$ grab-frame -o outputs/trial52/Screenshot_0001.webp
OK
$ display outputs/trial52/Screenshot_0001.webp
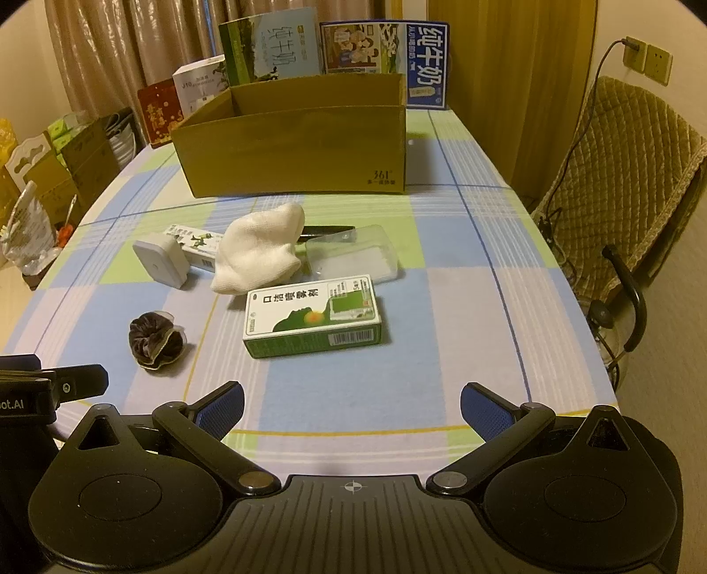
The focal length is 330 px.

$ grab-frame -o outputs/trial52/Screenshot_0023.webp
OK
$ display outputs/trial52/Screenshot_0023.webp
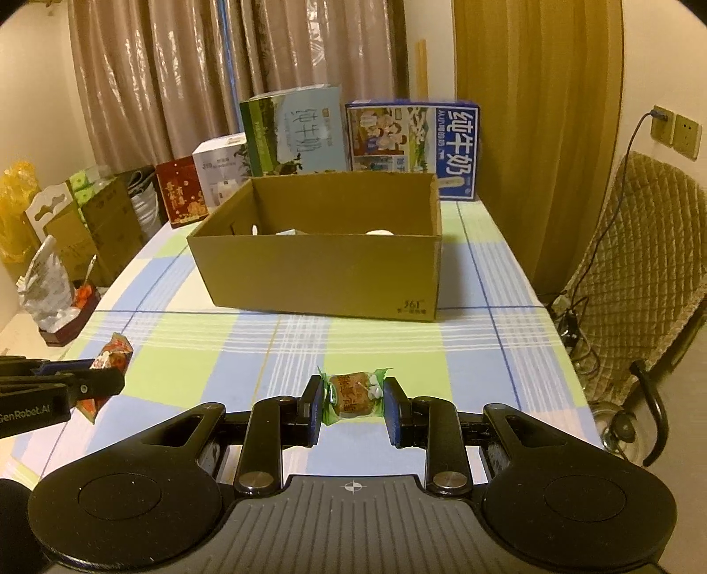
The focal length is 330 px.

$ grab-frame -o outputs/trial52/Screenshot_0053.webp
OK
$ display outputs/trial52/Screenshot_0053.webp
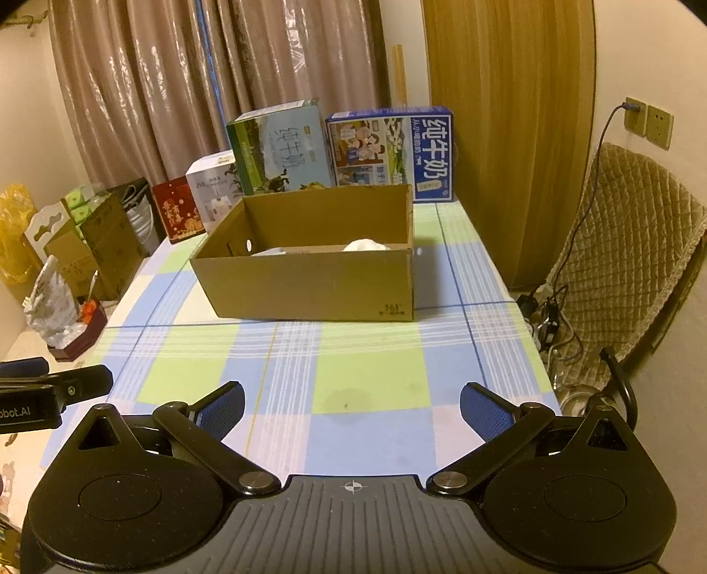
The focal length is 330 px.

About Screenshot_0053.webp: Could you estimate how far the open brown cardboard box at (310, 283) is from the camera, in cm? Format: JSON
{"estimate_cm": 46.3}
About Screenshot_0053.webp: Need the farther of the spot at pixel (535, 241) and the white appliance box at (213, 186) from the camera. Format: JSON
{"estimate": "spot at pixel (535, 241)"}
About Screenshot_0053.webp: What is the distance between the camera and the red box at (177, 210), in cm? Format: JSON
{"estimate_cm": 73.6}
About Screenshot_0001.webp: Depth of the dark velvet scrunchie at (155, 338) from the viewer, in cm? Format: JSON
{"estimate_cm": 26.8}
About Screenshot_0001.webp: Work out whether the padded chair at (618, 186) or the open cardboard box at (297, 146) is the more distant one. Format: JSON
{"estimate": "padded chair"}
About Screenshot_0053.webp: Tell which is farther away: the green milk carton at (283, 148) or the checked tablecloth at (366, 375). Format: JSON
{"estimate": "green milk carton"}
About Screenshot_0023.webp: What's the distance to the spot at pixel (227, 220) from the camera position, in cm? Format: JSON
{"estimate_cm": 49.8}
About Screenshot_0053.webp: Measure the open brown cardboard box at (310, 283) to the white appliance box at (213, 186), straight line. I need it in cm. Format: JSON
{"estimate_cm": 43.3}
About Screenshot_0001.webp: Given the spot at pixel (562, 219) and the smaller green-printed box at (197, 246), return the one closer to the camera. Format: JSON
{"estimate": "smaller green-printed box at (197, 246)"}
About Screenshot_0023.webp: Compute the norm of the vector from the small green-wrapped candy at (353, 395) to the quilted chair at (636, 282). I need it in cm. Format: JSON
{"estimate_cm": 82.1}
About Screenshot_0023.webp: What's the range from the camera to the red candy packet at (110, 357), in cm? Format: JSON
{"estimate_cm": 18.2}
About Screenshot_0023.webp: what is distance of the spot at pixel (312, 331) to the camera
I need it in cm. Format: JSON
{"estimate_cm": 44.2}
